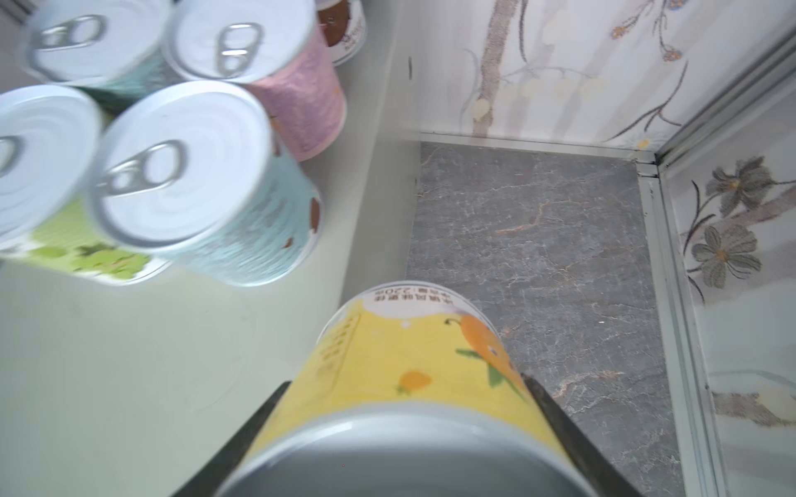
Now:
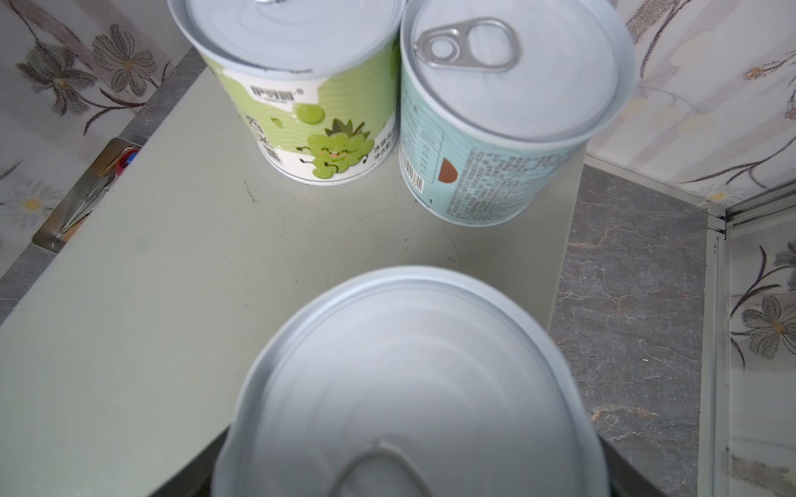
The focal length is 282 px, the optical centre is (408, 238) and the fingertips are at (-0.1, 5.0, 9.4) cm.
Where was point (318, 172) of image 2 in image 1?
[118, 277]
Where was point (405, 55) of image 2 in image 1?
[89, 196]
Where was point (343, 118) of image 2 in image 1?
[87, 243]
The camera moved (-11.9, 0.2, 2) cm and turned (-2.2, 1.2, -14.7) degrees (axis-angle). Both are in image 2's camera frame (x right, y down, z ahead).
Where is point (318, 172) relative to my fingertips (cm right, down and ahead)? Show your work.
In image 1: (118, 277)
Lens distortion: small
With the camera's turn undone = (118, 277) rotated by (2.2, -1.2, 14.7) degrees = (106, 190)
Disparity in x = 106 - 318 = -212 px
Pixels from centre = 106 - 408 = -302 px
Depth = (focal length * move right - pixels from centre * move ahead) / disparity = (282 * (-11.9) - (-302) * 2) / (-212) = (-3355.8 - (-604)) / (-212) = -2751.8 / (-212) = 13.0 cm
Right of the camera: about -4.2 cm
Down from the camera: about -2.9 cm
Offset = (right, down, depth) - fingertips = (-4.2, -2.9, 13.0) - (-0.1, 5.0, 9.4) = (-4.1, -7.9, 3.6) cm
Between the fingers? no
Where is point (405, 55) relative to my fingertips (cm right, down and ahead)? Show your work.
In image 1: (89, 196)
Lens distortion: small
With the camera's turn undone = (89, 196) rotated by (2.2, -1.2, 14.7) degrees = (95, 100)
Disparity in x = 95 - 405 = -310 px
Pixels from centre = 95 - 408 = -313 px
Depth = (focal length * move right - pixels from centre * move ahead) / disparity = (282 * (-11.9) - (-313) * 2) / (-310) = (-3355.8 - (-626)) / (-310) = -2729.8 / (-310) = 8.8 cm
Right of the camera: about -0.1 cm
Down from the camera: about -5.4 cm
Offset = (right, down, depth) - fingertips = (-0.1, -5.4, 8.8) - (-0.1, 5.0, 9.4) = (0.0, -10.4, -0.6) cm
Between the fingers? no
